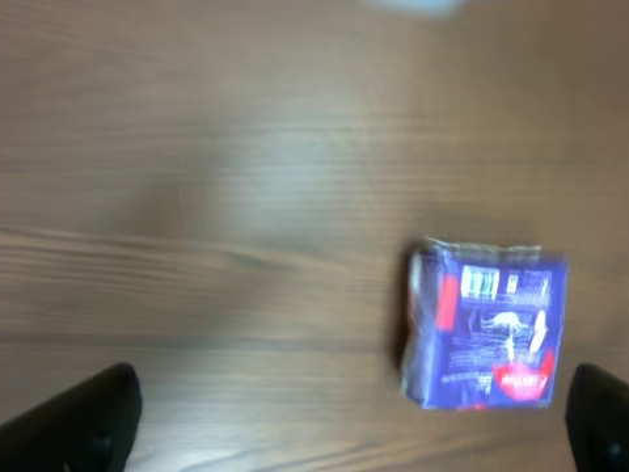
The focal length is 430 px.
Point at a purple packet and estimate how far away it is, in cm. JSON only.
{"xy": [485, 289], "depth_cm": 32.3}
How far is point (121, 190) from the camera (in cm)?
30.2
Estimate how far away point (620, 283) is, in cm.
43.8
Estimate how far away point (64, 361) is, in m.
0.301
